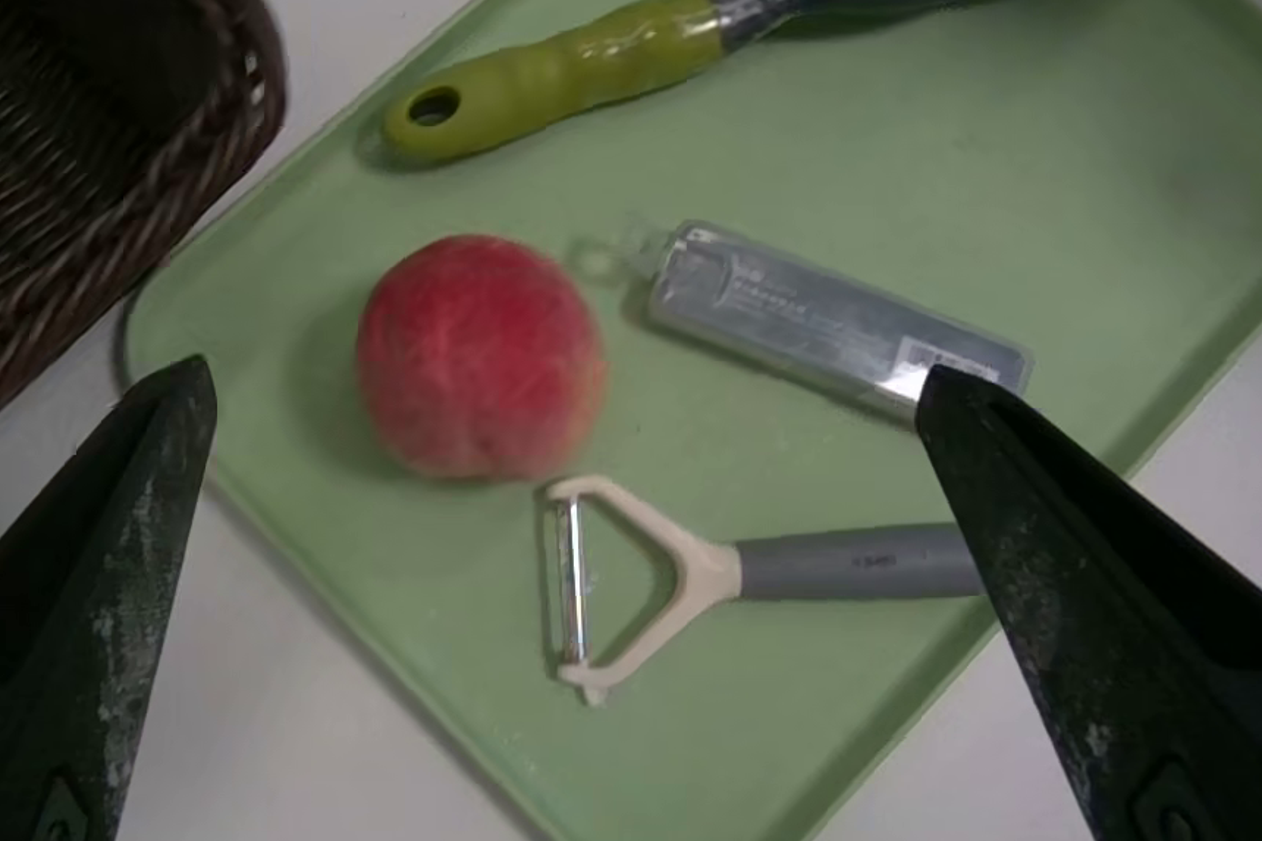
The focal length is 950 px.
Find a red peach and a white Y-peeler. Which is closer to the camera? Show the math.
Red peach: pixel (482, 370), depth ≈ 24.1 cm
White Y-peeler: pixel (892, 561), depth ≈ 28.9 cm
Comparison: 24.1 < 28.9
Closer: red peach
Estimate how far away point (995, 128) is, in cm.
33.7
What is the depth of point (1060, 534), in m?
0.091
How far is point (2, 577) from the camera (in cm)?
8.4
